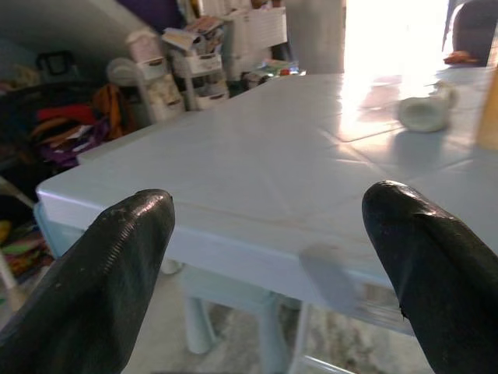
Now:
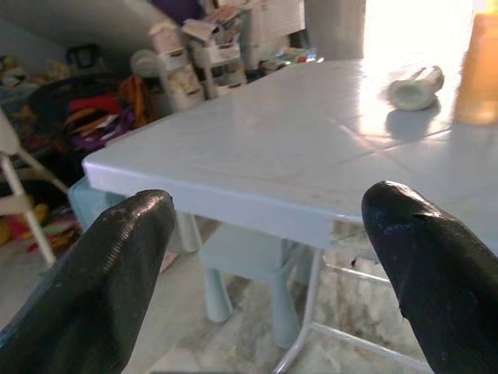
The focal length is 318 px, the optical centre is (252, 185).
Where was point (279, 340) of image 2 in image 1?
out of view
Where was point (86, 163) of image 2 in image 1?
[41, 191]
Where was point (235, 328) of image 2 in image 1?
[218, 359]
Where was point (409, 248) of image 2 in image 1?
on the gripper
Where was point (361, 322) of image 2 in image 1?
[353, 350]
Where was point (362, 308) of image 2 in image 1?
[354, 333]
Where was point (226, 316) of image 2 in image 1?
[208, 347]
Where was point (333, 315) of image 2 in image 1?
[324, 343]
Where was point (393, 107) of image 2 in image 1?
[401, 128]
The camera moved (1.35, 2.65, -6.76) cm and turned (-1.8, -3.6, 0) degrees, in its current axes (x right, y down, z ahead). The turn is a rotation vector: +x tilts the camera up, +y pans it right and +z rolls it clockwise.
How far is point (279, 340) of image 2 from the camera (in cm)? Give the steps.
Same point in image 1: out of view, so can't triangulate
Depth by eye ≈ 94.5 cm
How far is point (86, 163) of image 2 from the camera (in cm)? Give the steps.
Same point in image 1: (41, 191)
Lens distortion: small
Without the rotation = (41, 191) rotated by (1.8, 3.6, 0) degrees = (69, 181)
Disparity in y = 181 - 163 = 18 px
Pixels from centre = 181 - 185 = -4 px
Depth = (focal length · move down - pixels from centre · move ahead) / disparity = (318 · 2.65 - (-4) · (-6.76)) / 18 = (842.7 - 27.04) / 18 = 815.66 / 18 = 45.3 cm
